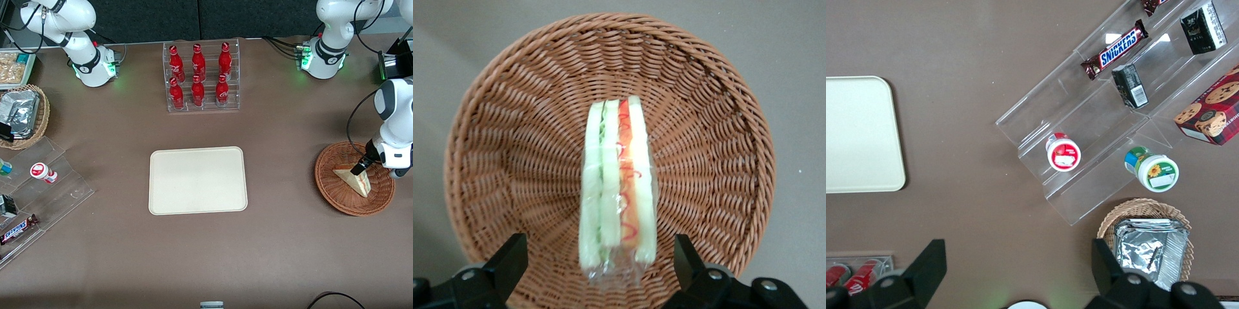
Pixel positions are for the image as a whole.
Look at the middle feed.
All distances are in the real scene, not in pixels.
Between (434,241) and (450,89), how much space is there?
17.0 cm

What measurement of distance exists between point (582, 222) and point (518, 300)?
5.36 inches

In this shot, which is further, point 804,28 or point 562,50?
point 804,28

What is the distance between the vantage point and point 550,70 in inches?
9.16

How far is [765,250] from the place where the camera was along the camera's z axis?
0.944ft

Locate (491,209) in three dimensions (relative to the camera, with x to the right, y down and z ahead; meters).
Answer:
(-0.129, 0.052, 0.247)

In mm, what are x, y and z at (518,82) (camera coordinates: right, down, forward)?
(-92, -68, 224)

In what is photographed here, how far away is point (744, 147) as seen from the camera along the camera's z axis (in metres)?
0.23

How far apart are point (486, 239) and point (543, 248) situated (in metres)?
0.06

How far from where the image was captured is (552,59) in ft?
0.73

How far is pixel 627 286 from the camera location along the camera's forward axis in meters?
0.26

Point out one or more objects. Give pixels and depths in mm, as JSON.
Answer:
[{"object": "basket", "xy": [510, 161], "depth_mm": 258}, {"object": "sandwich", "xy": [618, 187], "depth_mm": 168}]

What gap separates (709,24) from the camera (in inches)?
10.26

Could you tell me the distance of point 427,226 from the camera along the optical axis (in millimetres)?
278

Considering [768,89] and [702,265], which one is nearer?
[702,265]

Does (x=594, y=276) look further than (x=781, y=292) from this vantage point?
Yes

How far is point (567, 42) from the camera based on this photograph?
215 mm

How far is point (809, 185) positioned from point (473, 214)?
35.4cm
